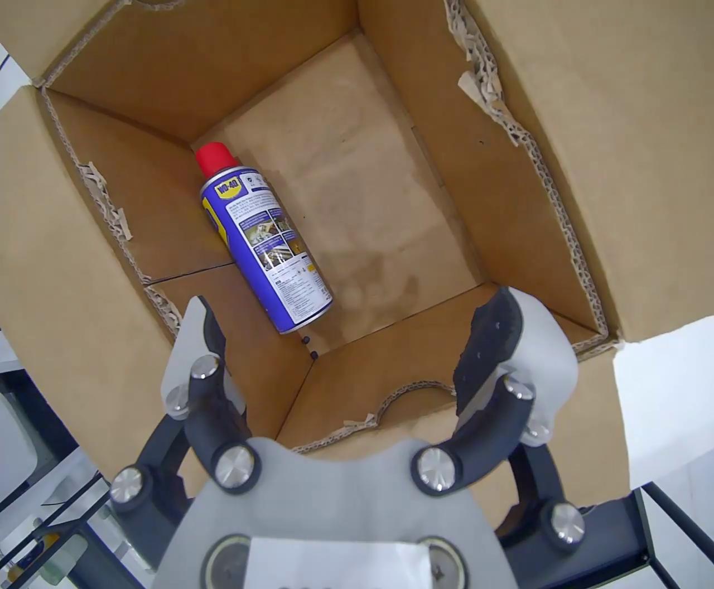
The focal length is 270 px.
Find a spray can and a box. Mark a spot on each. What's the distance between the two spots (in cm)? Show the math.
Spray can: pixel (262, 246), depth ≈ 23.9 cm
Box: pixel (502, 139), depth ≈ 13.3 cm
Offset across the image ≈ 16.3 cm
Depth offset = 23.9 - 13.3 = 10.6 cm
Total distance = sqrt(offset across the image^2 + depth offset^2) = sqrt(16.3^2 + 10.6^2) = 19.4 cm
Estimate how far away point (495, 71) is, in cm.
11.5
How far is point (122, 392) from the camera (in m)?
0.172
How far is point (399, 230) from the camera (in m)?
0.281
